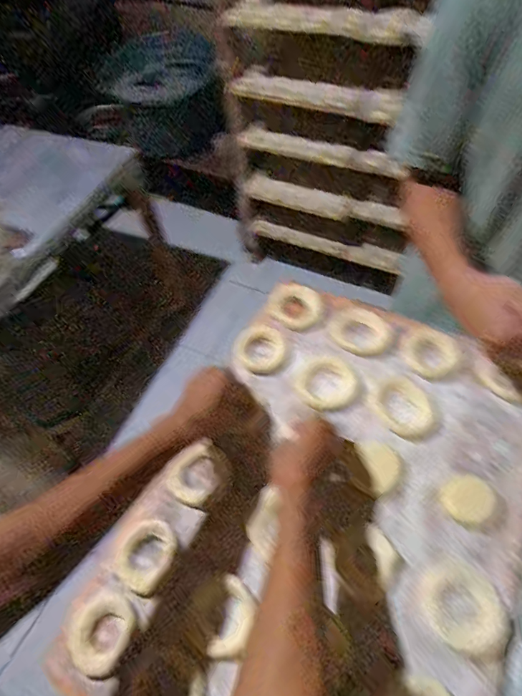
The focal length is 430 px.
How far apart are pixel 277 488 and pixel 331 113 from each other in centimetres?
118.8

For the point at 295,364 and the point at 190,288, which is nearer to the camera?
the point at 295,364

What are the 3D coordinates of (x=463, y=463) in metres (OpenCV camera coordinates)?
(0.248, 0.142, 0.533)

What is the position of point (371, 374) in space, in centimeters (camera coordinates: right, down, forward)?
(15.4, 3.7, 60.5)

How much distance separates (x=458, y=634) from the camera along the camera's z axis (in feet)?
1.417

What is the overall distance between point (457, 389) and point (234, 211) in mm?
1175

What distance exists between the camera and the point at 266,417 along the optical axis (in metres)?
0.562

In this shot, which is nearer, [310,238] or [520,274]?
[520,274]

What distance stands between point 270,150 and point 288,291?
2.848ft

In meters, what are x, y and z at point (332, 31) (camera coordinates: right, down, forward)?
(0.187, -0.828, 1.135)

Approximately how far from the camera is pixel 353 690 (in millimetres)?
420

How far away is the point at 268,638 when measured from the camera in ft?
1.097

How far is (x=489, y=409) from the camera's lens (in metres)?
0.572

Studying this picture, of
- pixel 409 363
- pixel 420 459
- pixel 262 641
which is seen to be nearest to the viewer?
pixel 262 641

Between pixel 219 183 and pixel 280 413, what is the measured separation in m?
1.085

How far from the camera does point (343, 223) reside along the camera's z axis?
1.623m

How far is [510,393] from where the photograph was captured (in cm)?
58.3

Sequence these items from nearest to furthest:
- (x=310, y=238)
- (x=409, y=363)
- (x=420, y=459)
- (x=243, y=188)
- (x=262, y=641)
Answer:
(x=262, y=641)
(x=420, y=459)
(x=409, y=363)
(x=243, y=188)
(x=310, y=238)

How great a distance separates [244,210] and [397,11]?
0.716 metres

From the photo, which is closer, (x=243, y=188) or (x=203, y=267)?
(x=243, y=188)

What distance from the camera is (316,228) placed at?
161.2 cm

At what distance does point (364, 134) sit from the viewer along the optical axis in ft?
4.491

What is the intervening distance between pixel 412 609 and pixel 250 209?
4.453ft
